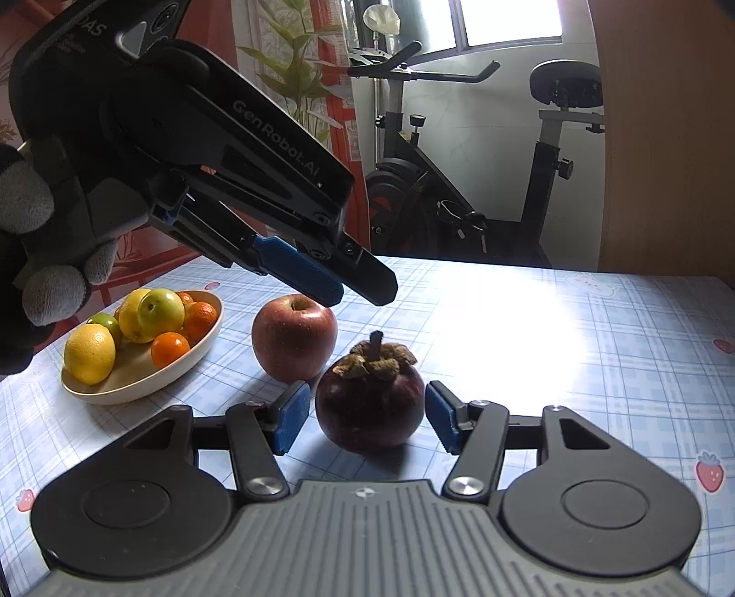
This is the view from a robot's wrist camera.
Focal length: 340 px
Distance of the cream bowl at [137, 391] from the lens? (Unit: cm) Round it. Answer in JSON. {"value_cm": 22}
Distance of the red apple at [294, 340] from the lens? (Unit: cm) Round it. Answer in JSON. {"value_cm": 22}
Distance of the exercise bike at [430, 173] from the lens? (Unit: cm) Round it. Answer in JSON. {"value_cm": 105}
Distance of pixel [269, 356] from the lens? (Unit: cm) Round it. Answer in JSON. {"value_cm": 22}
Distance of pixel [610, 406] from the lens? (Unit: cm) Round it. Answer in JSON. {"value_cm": 17}
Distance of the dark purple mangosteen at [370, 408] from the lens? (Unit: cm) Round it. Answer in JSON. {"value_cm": 14}
